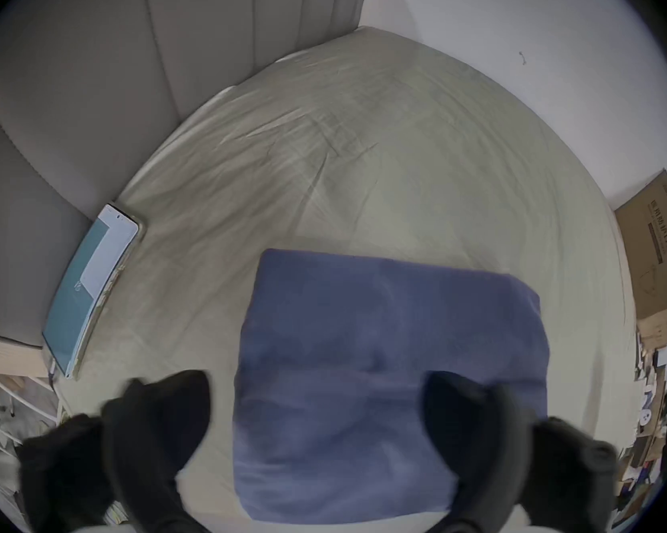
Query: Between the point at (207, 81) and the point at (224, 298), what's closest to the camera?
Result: the point at (224, 298)
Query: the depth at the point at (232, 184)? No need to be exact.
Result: 177 millimeters
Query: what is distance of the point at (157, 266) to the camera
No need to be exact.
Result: 143 millimeters
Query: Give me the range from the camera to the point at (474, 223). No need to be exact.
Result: 205 millimeters
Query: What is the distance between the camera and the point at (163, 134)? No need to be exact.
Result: 184 millimeters
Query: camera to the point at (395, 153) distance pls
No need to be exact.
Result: 220 millimeters
